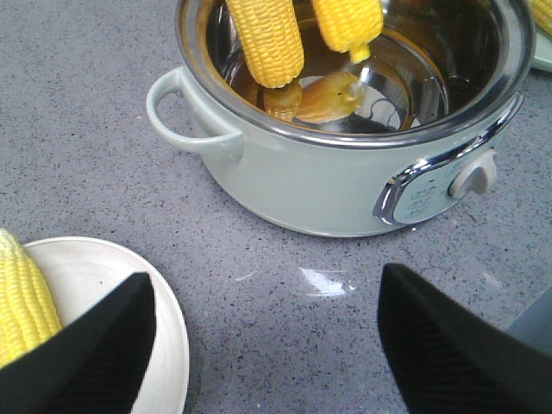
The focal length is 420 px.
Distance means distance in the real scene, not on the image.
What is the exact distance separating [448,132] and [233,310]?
197 mm

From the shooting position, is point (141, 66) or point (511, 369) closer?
point (511, 369)

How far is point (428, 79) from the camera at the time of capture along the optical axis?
1.184ft

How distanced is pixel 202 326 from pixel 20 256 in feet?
0.457

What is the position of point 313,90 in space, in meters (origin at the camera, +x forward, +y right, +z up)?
(0.371, 0.041, 0.086)

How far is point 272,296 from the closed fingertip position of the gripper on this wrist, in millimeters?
218

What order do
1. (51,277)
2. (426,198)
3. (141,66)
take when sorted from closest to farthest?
(426,198) < (51,277) < (141,66)

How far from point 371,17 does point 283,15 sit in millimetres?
72

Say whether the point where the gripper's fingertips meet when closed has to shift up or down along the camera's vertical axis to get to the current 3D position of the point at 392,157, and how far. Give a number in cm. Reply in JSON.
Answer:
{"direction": "up", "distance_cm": 4.9}

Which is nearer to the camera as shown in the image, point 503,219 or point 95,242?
point 95,242

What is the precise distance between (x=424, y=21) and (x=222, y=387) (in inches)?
12.89

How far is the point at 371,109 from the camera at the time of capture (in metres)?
0.375

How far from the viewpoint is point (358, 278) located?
33.7cm

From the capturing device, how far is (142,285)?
104mm

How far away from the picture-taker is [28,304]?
282mm

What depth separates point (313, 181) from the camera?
10.49 inches

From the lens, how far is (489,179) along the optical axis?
0.881ft

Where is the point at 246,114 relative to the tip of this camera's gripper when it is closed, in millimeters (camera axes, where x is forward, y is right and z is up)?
(130, -12, 75)

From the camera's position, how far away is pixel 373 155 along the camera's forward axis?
0.241 meters

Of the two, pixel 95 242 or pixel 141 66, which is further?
pixel 141 66

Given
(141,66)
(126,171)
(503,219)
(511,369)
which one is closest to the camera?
(511,369)

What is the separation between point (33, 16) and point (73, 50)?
3.57 inches

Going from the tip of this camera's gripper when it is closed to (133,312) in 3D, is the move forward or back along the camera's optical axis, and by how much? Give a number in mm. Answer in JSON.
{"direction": "back", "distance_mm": 26}

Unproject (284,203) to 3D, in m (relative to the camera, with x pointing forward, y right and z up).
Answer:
(0.297, 0.013, -0.010)

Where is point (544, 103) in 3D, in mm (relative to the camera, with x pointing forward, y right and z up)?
(423, 274, 86)

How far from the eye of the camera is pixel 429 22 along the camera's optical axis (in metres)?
0.355

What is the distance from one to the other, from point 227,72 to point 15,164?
0.738ft
